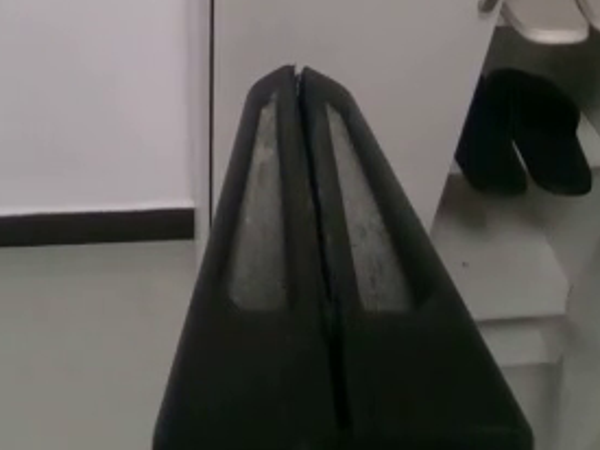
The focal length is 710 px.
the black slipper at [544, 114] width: 3.7 inches.
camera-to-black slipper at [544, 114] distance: 39.2 inches.
